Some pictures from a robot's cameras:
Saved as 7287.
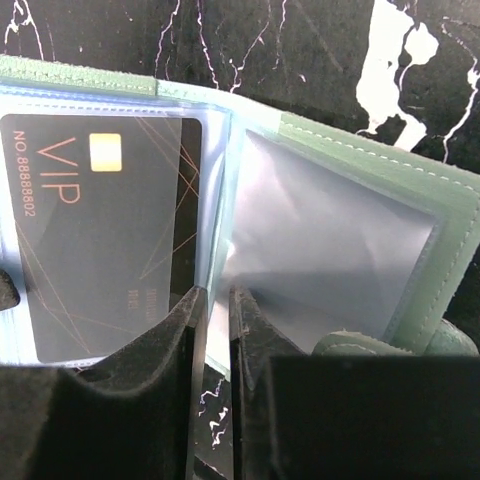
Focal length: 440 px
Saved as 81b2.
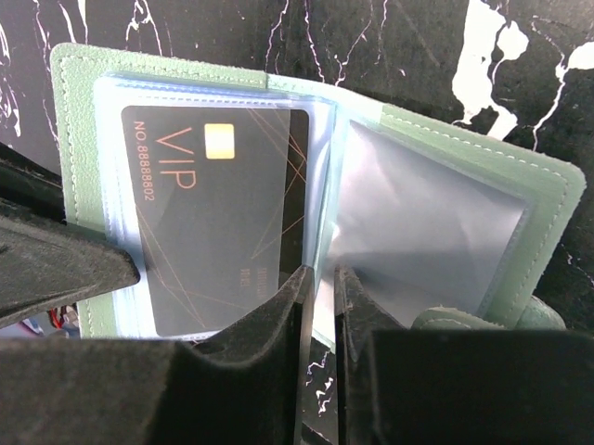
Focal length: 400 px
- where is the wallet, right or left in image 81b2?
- Right.
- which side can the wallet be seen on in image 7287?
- Right.
